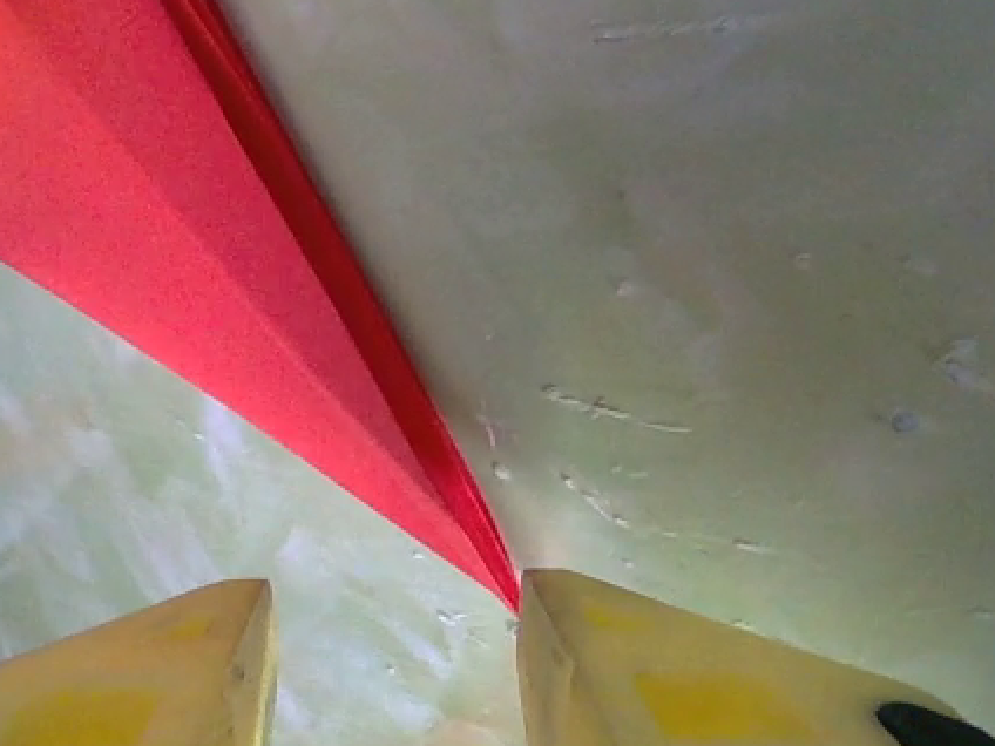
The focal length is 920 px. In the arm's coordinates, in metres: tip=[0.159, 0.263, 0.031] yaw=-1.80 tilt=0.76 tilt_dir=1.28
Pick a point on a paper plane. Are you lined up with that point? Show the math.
Paper plane: pixel (163, 238)
Going straight down, the gripper lands at: (514, 523)
Offset right in the image ≈ -0.061 m
Offset up in the image ≈ 0.023 m
Image right, in the arm's axes = (cos(yaw), sin(yaw)) = (cos(-1.80), sin(-1.80)) = (-0.227, -0.974)
Image up, in the arm's axes = (-sin(yaw), cos(yaw)) = (0.974, -0.227)
Move = offset right · image right + offset up · image up = -0.061 · (-0.227, -0.974) + 0.023 · (0.974, -0.227) = (0.036, 0.054) m
New position = tip + move = (0.159, 0.263) + (0.036, 0.054) = (0.195, 0.317) m
Distance to move = √(0.036² + 0.054²) = 0.065 m
Lined up (within 0.02 m)? 0.065 ≥ 0.02, so no
